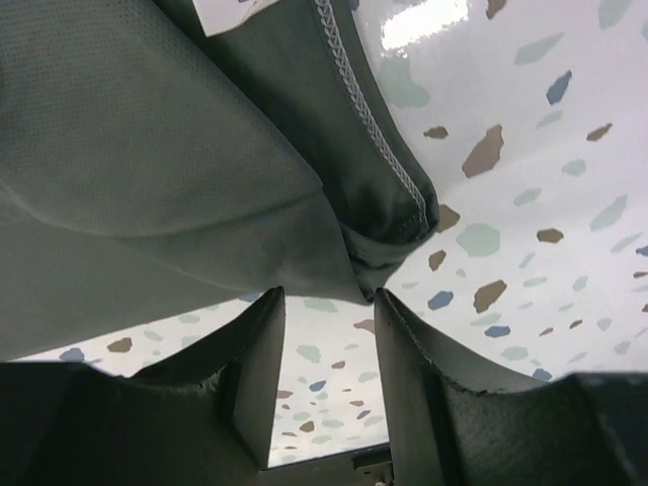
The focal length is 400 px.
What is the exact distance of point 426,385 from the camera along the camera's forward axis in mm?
67

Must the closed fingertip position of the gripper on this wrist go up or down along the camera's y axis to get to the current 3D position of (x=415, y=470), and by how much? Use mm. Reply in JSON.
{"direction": "down", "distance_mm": 25}

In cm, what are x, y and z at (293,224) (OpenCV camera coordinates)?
(-1.5, -1.0, 15.5)

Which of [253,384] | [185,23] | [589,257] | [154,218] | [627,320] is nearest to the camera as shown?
[253,384]

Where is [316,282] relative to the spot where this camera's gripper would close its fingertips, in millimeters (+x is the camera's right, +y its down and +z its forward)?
(-5, -4, 19)

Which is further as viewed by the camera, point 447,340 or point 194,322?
point 194,322

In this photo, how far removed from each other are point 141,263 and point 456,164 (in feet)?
0.468

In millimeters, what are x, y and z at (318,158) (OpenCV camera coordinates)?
(-5, -34, 148)

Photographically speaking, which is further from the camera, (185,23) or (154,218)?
(154,218)

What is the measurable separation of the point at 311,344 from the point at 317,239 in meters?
0.097

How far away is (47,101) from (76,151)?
17mm

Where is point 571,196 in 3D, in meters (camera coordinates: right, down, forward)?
(0.102, -0.022, 0.168)

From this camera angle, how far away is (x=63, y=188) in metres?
0.141

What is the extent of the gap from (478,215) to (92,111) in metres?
0.152

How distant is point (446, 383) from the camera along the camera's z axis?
62mm

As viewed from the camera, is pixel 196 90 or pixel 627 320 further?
pixel 627 320

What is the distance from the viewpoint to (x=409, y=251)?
0.539ft

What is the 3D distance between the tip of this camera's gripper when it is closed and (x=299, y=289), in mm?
27

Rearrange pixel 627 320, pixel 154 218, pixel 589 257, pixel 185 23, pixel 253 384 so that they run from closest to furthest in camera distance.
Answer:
pixel 253 384 → pixel 185 23 → pixel 154 218 → pixel 589 257 → pixel 627 320

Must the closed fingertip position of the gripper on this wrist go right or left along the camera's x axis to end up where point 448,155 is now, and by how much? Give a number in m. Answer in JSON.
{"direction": "right", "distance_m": 0.046}

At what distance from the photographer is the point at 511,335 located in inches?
9.39

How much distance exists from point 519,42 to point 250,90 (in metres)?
0.087

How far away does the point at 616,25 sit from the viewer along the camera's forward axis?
123mm

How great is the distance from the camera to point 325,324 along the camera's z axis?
0.725 ft

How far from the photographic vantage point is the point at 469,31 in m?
0.122

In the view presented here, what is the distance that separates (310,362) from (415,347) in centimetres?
16.9

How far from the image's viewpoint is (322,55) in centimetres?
12.4
